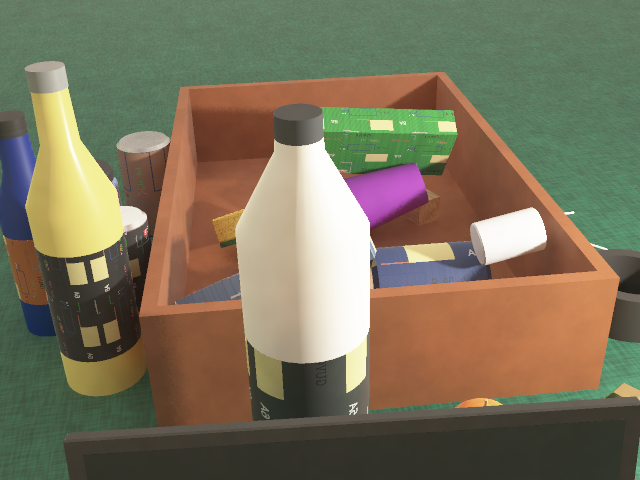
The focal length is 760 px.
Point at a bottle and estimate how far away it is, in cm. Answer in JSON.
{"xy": [304, 280], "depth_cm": 46.4}
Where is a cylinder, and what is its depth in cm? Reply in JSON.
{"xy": [508, 236], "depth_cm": 71.3}
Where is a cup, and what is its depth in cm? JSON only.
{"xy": [388, 192], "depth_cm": 90.9}
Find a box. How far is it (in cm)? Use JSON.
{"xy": [388, 138], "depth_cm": 90.3}
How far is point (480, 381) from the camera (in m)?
0.68
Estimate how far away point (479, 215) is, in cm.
98.5
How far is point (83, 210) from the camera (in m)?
0.62
